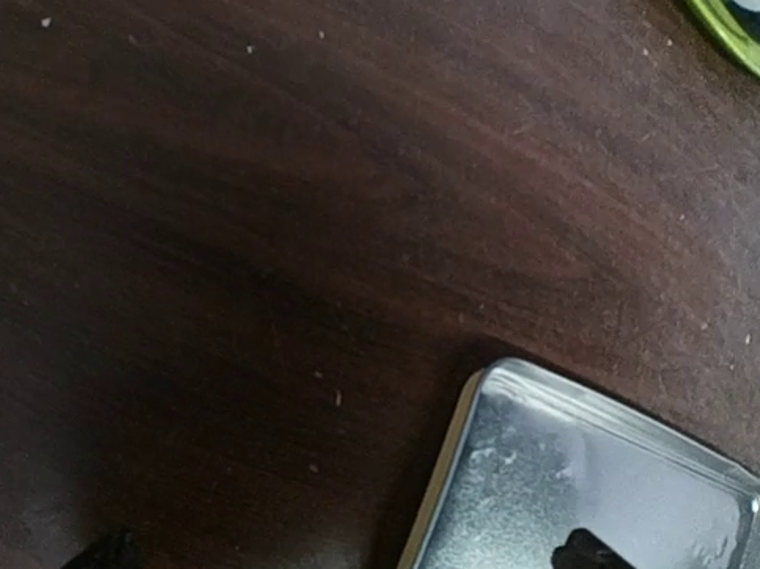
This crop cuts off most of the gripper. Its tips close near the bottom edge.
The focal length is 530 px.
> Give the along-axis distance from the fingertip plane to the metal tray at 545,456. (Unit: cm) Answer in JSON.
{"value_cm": 6.1}
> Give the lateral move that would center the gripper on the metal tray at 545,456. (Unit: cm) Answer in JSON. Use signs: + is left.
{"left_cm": -6.4}
